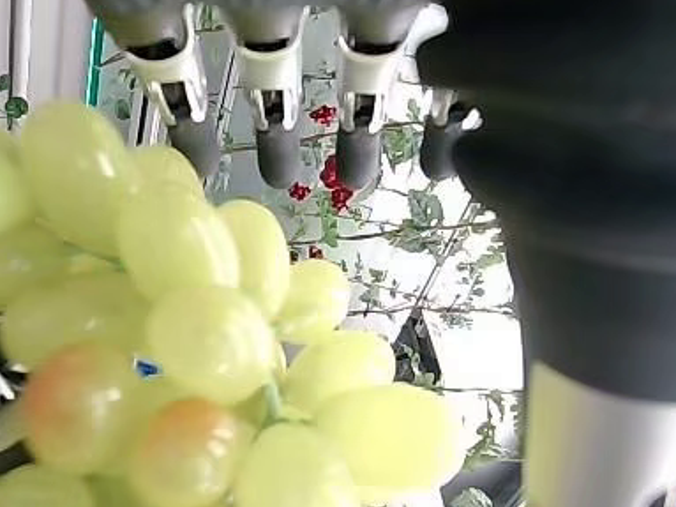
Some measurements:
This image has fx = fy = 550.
the point at 290,389 range from camera - 128 mm
the point at 292,290 depth value - 157 mm
the point at 180,347 camera depth - 99 mm
camera depth of the point at 523,285 - 73 mm
the point at 480,82 distance from viewpoint - 64 mm
the point at 277,444 range from camera - 102 mm
the point at 258,15 → the point at 292,290 length - 67 mm
